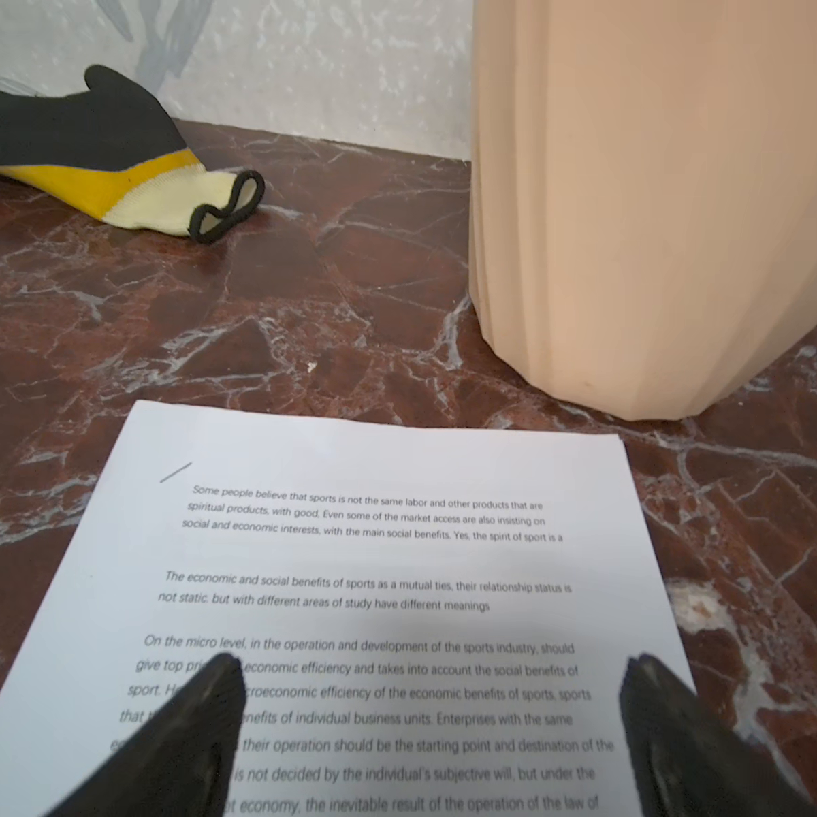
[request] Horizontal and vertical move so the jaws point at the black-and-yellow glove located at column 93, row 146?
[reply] 0.208 metres left / 0.098 metres up
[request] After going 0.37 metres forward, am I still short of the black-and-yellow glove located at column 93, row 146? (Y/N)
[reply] N
